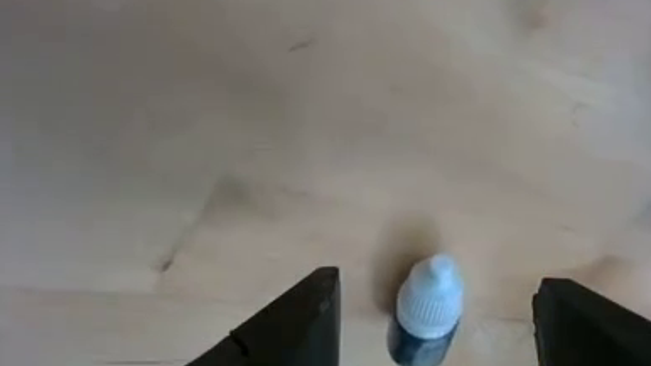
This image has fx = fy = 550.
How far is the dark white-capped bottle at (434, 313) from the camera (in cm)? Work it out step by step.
Actual size ≈ 1.8 cm
Opposite edges: (395, 305), (461, 319)
Size in the image = √((461 − 395)² + (319 − 305)²) = 67 px
Depth = focal length × actual size ÷ size in the image = 550 × 1.8 ÷ 67 = 14.8 cm
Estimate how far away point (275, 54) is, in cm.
8.6
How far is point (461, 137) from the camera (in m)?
0.114
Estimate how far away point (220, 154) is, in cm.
9.9
